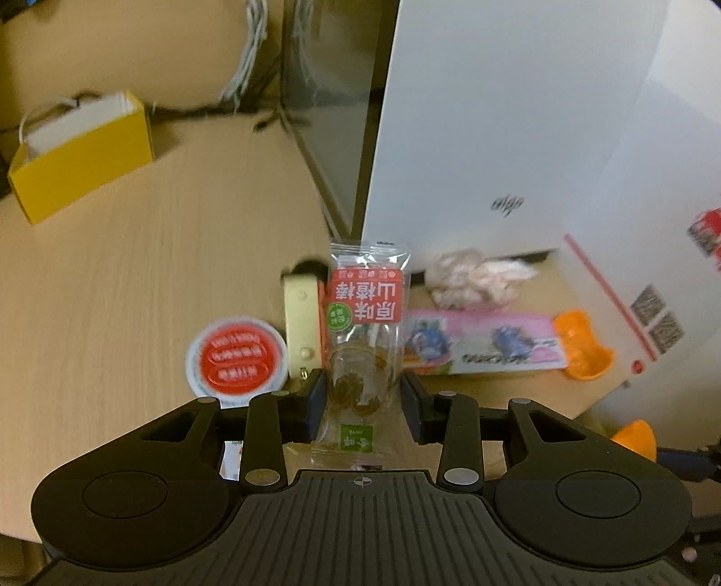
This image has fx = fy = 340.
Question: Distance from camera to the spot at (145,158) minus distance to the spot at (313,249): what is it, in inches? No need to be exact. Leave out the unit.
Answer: 2

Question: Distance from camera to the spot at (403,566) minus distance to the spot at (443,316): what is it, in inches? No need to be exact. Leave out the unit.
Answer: -7

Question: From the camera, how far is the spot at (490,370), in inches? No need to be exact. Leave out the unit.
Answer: 8

